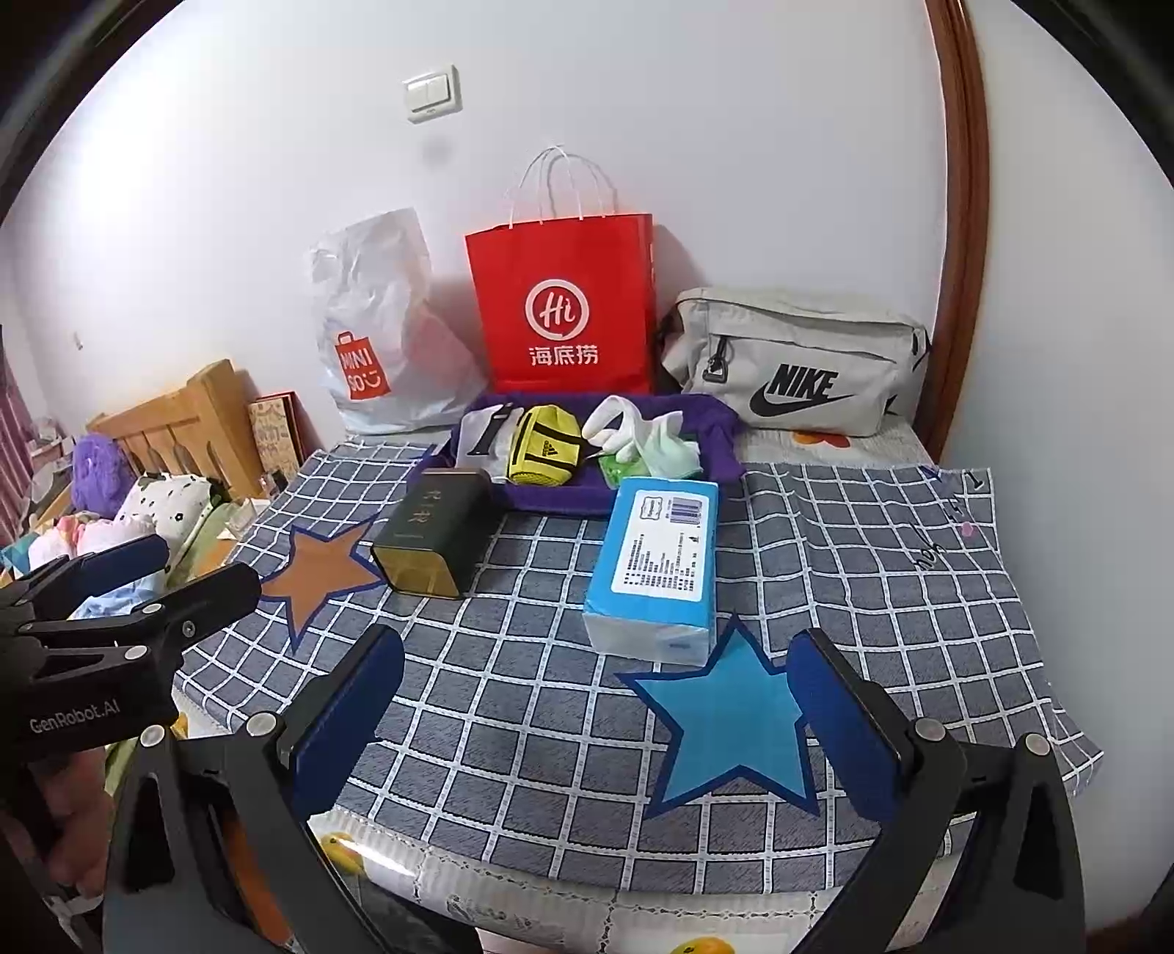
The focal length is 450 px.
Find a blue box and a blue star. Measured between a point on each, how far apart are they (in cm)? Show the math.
Blue box: pixel (650, 594), depth ≈ 30.8 cm
Blue star: pixel (735, 720), depth ≈ 27.6 cm
Offset across the image ≈ 10.5 cm
Depth offset = 30.8 - 27.6 = 3.2 cm
Distance = sqrt(offset across the image^2 + depth offset^2) = sqrt(10.5^2 + 3.2^2) = 11.0 cm
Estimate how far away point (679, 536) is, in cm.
34.8
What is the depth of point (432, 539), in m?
0.36
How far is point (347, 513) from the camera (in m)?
0.51
